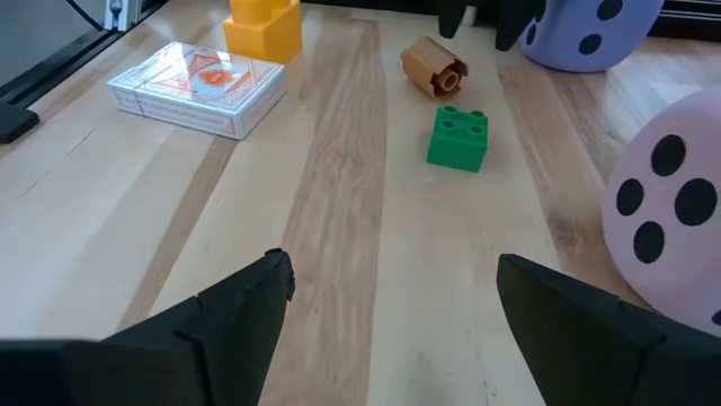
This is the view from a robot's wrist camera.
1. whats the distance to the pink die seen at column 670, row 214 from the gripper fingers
approximately 4.6 inches
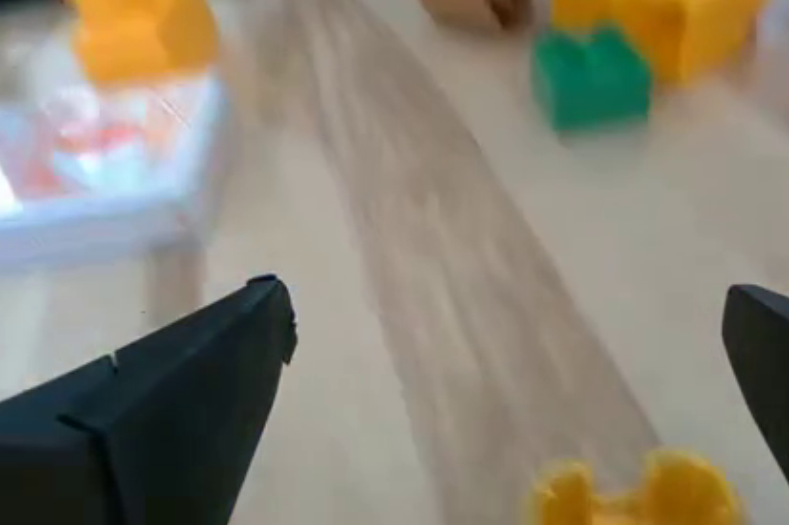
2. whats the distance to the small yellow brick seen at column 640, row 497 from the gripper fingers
approximately 1.5 inches
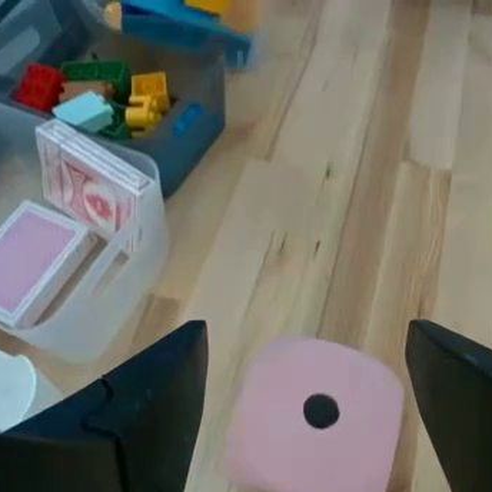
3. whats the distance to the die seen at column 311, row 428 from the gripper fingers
approximately 4.9 inches
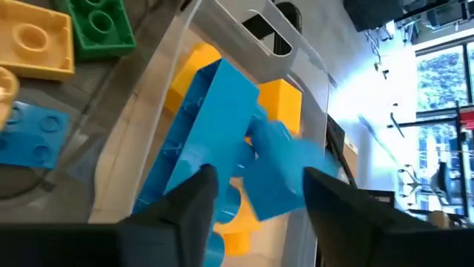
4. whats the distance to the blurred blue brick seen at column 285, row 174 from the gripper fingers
approximately 1.5 inches
